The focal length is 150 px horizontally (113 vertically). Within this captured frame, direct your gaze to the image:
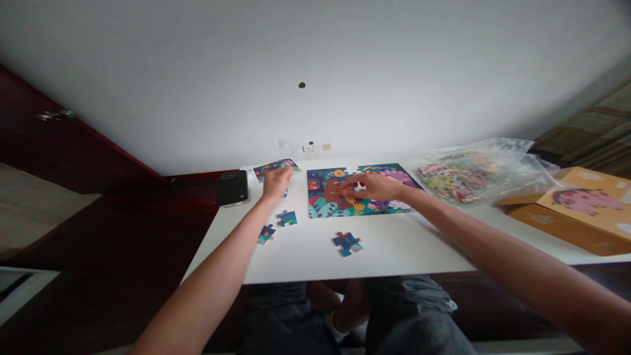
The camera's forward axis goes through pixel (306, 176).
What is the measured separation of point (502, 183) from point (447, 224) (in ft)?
0.688

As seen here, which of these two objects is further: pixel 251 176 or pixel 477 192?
pixel 251 176

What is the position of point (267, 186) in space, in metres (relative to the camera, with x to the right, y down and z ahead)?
(-0.093, 0.030, 0.361)

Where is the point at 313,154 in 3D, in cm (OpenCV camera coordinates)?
(6.2, -27.9, 144.6)

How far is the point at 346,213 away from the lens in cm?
36.8

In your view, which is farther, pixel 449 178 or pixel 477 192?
pixel 449 178

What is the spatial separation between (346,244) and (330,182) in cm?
22.1

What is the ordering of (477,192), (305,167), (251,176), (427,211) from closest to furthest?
(427,211)
(477,192)
(251,176)
(305,167)

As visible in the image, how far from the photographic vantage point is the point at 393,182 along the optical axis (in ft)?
1.073

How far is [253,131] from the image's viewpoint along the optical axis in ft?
4.650

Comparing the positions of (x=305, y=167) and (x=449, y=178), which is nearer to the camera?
(x=449, y=178)

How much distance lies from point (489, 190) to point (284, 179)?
46.7cm

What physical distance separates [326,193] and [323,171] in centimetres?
12.3

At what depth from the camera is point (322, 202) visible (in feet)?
1.332

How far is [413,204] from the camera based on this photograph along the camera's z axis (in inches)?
12.02

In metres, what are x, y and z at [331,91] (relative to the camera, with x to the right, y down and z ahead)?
(0.185, -0.856, 1.165)

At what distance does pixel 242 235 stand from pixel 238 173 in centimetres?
28.5

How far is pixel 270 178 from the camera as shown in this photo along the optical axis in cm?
36.8

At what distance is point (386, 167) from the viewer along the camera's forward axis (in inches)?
19.76

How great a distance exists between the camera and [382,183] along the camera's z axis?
0.333 meters

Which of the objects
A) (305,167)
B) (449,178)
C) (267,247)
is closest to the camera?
(267,247)

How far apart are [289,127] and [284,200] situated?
1.096 m

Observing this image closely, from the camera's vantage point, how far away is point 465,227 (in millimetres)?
257
